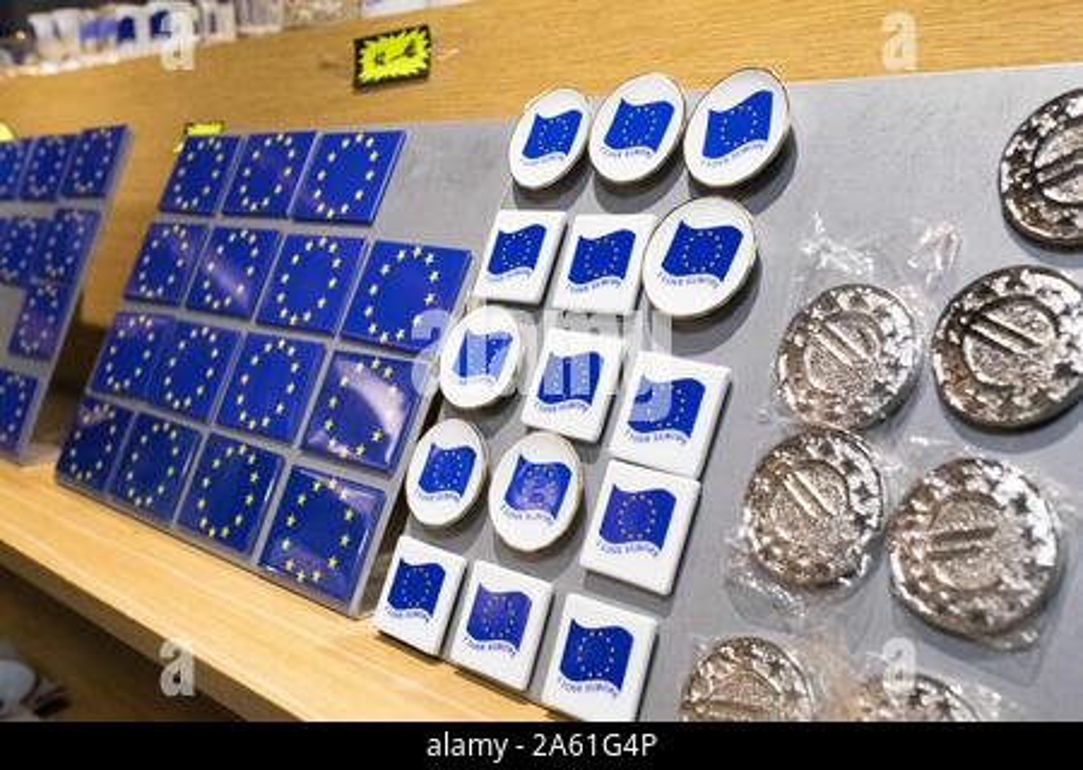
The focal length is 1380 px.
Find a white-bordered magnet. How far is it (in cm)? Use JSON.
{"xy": [641, 525], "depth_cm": 53.3}
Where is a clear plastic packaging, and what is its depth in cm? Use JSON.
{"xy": [860, 328], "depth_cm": 51.0}
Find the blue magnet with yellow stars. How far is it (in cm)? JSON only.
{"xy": [321, 532], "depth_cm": 64.1}
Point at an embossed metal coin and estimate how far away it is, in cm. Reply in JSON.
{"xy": [973, 547], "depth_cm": 46.5}
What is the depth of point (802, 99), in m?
0.554
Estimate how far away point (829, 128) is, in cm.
54.2
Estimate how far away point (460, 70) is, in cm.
78.8
